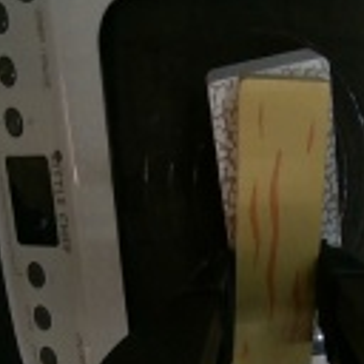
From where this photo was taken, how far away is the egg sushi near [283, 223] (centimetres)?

12.2 cm from the camera.

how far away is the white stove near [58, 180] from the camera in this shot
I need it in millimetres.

The camera is 190 mm from the white stove near [58, 180].

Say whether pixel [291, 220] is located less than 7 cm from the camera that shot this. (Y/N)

N

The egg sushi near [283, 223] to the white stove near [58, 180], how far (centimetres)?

Looks like 10.3 cm.

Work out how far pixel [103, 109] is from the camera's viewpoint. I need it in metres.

The depth is 0.182 m.

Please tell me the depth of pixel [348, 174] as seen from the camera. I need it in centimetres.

It's 17.3 cm away.

